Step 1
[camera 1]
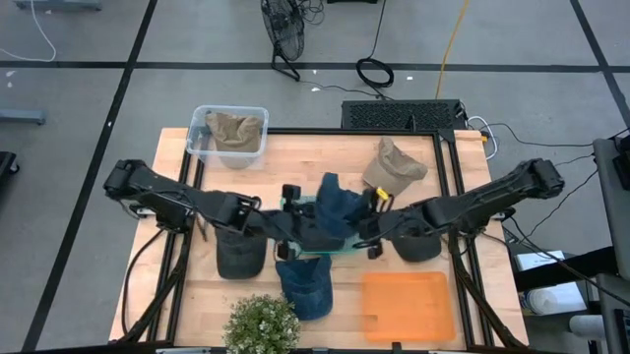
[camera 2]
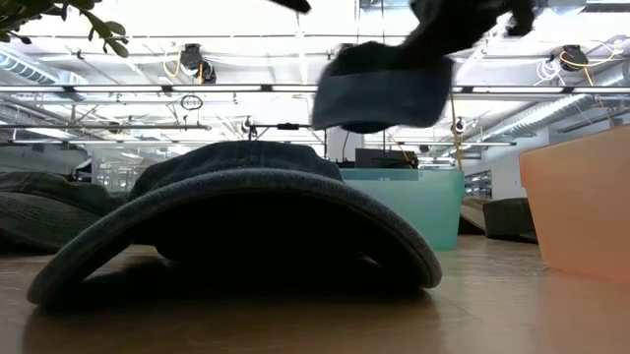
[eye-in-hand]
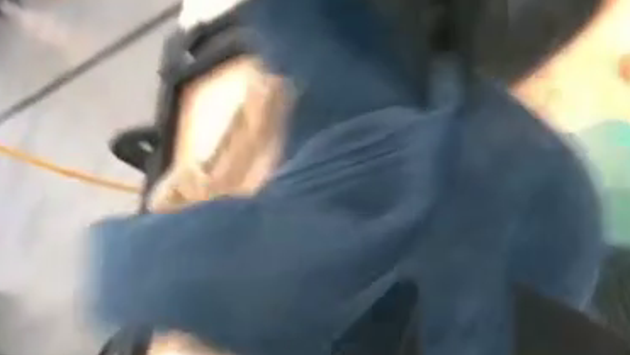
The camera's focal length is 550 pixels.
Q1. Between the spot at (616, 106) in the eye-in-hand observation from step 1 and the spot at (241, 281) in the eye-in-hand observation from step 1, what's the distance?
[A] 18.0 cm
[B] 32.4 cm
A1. [B]

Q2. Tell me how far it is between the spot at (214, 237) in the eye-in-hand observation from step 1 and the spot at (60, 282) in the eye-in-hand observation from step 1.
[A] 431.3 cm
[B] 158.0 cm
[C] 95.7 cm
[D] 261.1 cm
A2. [D]

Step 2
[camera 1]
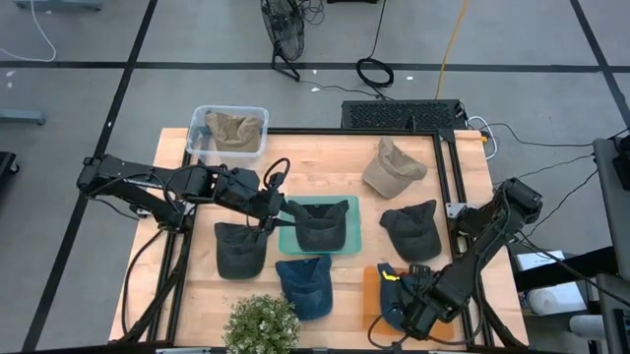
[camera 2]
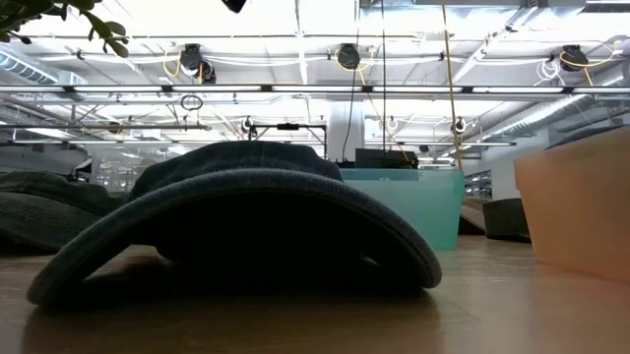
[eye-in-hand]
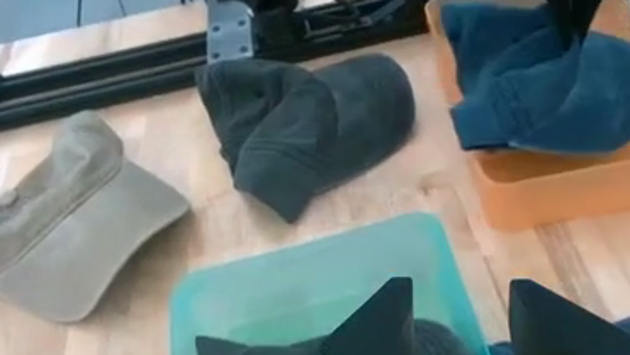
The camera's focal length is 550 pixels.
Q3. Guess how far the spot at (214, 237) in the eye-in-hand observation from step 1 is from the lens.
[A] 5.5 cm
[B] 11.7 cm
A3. [B]

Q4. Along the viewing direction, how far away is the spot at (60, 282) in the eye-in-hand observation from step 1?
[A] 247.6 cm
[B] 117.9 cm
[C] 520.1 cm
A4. [A]

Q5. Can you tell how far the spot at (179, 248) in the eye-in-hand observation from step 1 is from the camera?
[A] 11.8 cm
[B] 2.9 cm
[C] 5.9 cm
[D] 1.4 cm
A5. [A]

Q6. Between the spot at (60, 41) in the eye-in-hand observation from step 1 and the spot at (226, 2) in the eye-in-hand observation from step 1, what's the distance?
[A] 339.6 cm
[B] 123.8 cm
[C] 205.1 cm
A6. [A]

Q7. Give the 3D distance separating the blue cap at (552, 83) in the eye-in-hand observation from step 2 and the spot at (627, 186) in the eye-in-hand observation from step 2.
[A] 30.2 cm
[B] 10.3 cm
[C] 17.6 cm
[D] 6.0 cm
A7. [B]

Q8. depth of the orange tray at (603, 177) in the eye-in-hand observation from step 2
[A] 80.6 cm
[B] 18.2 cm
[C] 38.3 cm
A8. [C]

